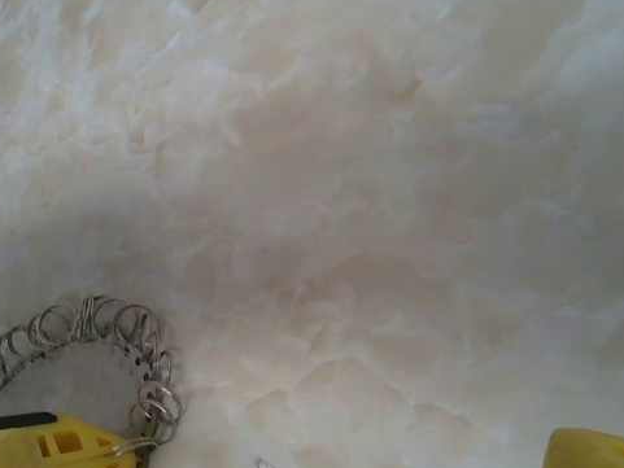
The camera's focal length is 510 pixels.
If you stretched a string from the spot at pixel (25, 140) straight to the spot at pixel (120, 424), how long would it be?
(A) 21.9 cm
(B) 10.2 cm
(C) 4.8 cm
A
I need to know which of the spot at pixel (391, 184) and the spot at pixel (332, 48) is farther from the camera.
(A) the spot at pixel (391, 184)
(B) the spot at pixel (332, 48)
B
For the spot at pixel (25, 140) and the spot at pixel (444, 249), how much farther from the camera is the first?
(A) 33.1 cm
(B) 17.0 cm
B
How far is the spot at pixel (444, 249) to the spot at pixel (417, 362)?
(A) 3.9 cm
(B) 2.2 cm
A
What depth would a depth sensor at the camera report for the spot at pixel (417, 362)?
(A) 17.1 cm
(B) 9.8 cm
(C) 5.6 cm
A
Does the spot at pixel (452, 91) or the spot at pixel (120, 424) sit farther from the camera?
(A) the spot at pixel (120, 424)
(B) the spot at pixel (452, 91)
A
